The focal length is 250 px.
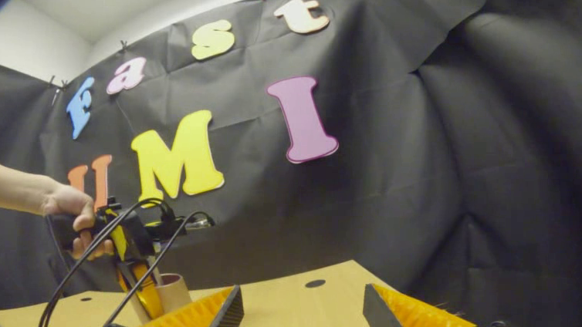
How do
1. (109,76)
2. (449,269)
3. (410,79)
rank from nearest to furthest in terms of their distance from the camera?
(449,269)
(410,79)
(109,76)

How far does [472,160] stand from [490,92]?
224 millimetres

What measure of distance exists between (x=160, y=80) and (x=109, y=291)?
3.371 feet

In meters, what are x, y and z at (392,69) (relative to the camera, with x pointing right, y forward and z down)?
(0.351, 0.764, -0.383)

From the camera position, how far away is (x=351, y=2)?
867 mm

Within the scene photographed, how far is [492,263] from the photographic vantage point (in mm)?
487

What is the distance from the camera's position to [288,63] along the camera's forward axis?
2.808ft

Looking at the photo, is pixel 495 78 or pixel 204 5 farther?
pixel 204 5

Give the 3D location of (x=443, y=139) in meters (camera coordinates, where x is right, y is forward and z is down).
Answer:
(0.472, 0.662, -0.092)

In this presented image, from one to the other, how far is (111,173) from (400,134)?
3.578ft

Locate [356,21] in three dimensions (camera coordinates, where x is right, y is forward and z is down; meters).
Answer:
(0.258, 0.841, -0.677)

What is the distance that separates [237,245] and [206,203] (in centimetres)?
17.7

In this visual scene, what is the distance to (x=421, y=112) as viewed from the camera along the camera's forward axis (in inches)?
27.40

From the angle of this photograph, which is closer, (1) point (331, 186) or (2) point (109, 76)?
(1) point (331, 186)

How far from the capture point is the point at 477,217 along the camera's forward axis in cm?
55.9

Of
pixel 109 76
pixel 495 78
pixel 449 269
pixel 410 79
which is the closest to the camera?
pixel 495 78

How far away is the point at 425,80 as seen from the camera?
682 mm

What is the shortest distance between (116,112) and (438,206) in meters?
1.345

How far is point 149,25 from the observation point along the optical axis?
1135mm

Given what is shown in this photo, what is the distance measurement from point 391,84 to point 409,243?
0.593 m

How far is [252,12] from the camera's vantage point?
994 millimetres

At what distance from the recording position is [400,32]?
723mm
